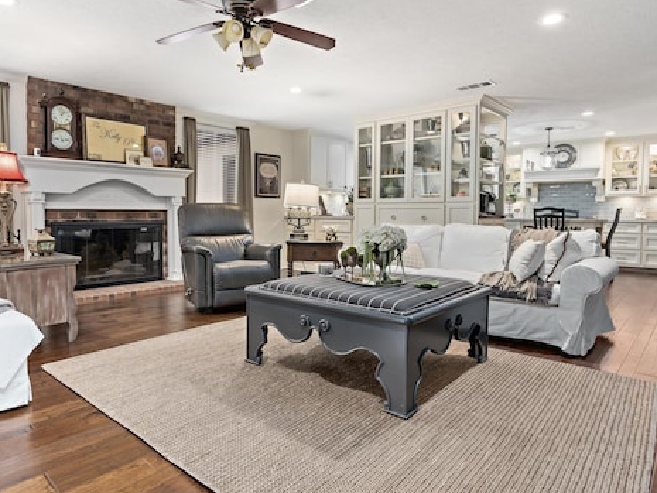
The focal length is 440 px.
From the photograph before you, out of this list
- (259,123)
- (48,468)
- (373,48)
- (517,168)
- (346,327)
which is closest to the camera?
(48,468)

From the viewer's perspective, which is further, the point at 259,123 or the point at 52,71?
the point at 259,123

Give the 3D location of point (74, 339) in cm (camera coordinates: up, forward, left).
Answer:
(-67, 311, 184)

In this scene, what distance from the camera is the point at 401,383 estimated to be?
2.02 metres

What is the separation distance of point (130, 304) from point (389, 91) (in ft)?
11.8

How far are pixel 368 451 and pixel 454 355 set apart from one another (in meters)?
1.37

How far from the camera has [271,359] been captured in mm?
2781

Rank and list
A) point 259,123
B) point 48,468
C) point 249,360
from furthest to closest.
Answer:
1. point 259,123
2. point 249,360
3. point 48,468

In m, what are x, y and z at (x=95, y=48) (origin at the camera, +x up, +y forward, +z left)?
(1.68, 3.61, 1.99)

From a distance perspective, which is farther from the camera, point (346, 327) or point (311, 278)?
point (311, 278)

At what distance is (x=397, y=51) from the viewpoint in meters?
3.78

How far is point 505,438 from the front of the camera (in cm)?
190

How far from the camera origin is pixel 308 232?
7.11 m

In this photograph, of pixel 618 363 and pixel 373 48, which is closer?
pixel 618 363

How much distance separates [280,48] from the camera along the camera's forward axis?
369 cm

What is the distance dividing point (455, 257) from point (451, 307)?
1.93 meters

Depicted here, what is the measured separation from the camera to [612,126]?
7.04 metres

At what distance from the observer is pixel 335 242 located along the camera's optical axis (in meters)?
5.68

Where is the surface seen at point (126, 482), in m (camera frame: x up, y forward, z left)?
(-0.82, 1.52, 0.70)

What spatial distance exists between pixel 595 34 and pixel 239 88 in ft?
10.9

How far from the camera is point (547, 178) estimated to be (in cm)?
849

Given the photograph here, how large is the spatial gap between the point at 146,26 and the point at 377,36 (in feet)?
5.76

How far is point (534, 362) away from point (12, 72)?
5280mm
